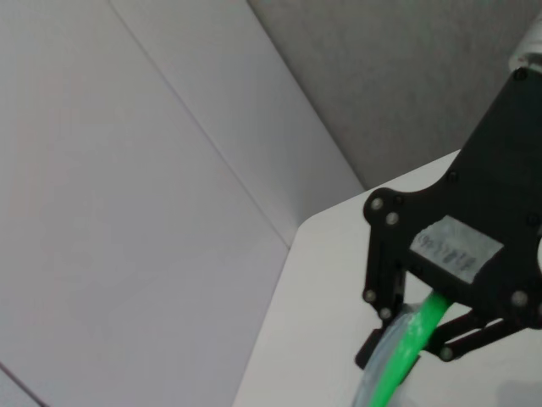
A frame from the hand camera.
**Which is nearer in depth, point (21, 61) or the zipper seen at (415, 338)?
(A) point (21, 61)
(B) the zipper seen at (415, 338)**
B

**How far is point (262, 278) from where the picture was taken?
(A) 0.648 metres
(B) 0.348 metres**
A

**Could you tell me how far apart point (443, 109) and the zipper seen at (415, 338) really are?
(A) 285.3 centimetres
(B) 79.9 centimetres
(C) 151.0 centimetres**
B

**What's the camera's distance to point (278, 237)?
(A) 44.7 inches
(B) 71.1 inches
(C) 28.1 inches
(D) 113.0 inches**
C

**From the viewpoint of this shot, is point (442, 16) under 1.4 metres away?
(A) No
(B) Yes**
B

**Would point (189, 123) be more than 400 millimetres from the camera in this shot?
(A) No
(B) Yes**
B

